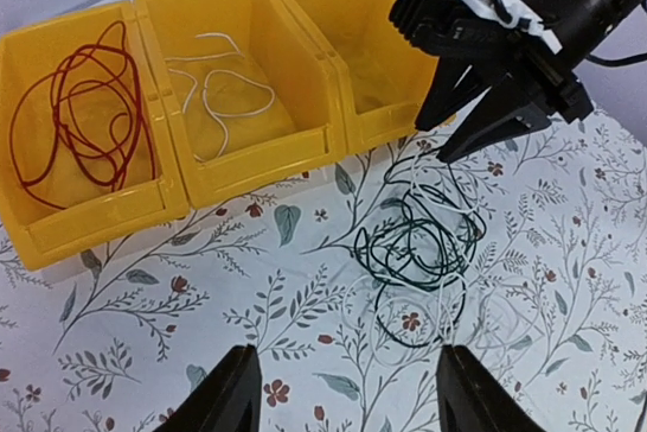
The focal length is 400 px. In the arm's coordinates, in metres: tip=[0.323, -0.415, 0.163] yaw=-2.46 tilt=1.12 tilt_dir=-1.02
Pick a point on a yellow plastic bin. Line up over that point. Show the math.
Yellow plastic bin: pixel (97, 215)
Spot straight below the gripper: (281, 398)
Offset right in the image ~ -0.126 m
Offset up in the image ~ 0.087 m
Image right, in the arm's axes = (cos(yaw), sin(yaw)) = (cos(-2.46), sin(-2.46)) = (-0.777, -0.630)
Image up, in the arm's axes = (-sin(yaw), cos(yaw)) = (0.630, -0.777)
Move = offset right * image right + offset up * image up = -0.126 * (-0.777, -0.630) + 0.087 * (0.630, -0.777) = (0.153, 0.012) m
Goal = tip + move = (0.323, -0.415) + (0.153, 0.012) = (0.476, -0.403) m
Distance to move = sqrt(0.153**2 + 0.012**2) = 0.153 m
Lined up to begin with (within 0.02 m)? 0.153 >= 0.02, so no
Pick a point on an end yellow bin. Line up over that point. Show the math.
End yellow bin: pixel (343, 7)
Spot straight below the gripper: (281, 398)
Offset right in the image ~ 0.025 m
Offset up in the image ~ 0.357 m
Image right, in the arm's axes = (cos(yaw), sin(yaw)) = (cos(-2.46), sin(-2.46)) = (-0.777, -0.630)
Image up, in the arm's axes = (-sin(yaw), cos(yaw)) = (0.630, -0.777)
Move = offset right * image right + offset up * image up = 0.025 * (-0.777, -0.630) + 0.357 * (0.630, -0.777) = (0.205, -0.293) m
Goal = tip + move = (0.323, -0.415) + (0.205, -0.293) = (0.528, -0.708) m
Distance to move = sqrt(0.205**2 + (-0.293)**2) = 0.358 m
Lined up to begin with (within 0.02 m)? 0.358 >= 0.02, so no
